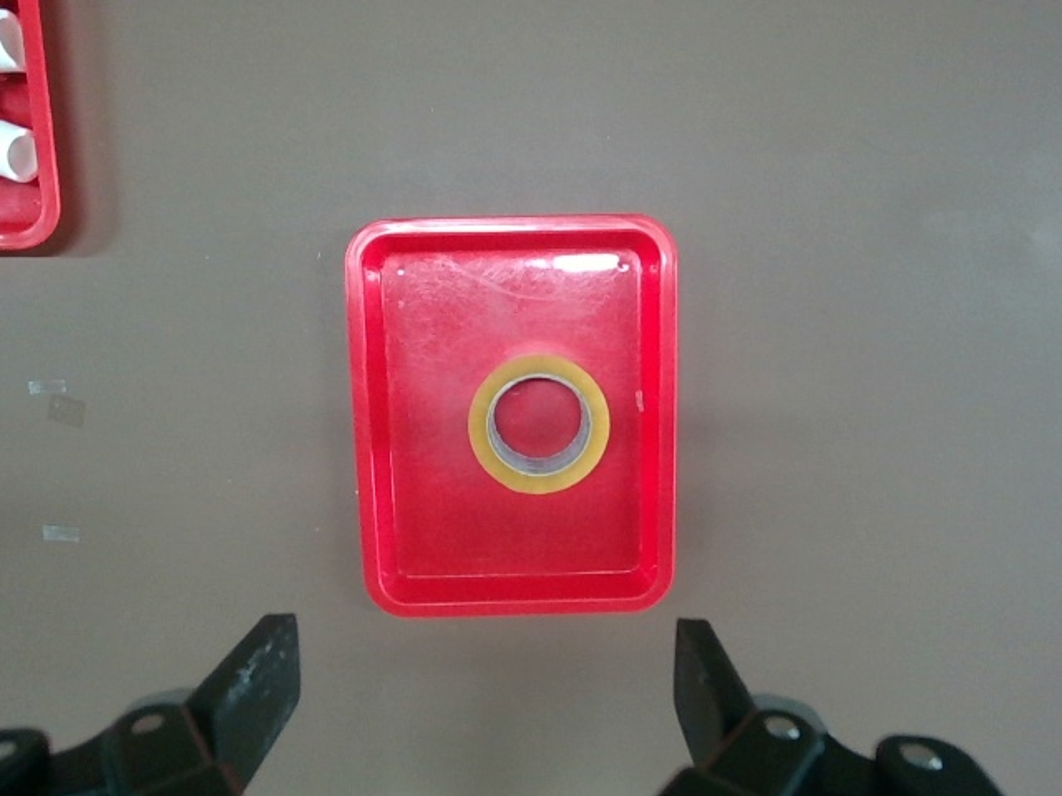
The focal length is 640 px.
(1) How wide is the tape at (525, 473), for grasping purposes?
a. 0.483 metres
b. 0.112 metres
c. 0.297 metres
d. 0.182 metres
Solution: b
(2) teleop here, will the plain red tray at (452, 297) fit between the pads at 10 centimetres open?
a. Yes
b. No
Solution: b
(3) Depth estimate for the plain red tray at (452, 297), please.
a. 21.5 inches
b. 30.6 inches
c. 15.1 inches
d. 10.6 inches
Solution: a
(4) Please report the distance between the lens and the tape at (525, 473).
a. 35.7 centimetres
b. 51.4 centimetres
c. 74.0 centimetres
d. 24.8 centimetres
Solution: b
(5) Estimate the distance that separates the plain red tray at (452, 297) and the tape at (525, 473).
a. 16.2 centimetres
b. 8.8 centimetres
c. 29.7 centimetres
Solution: a
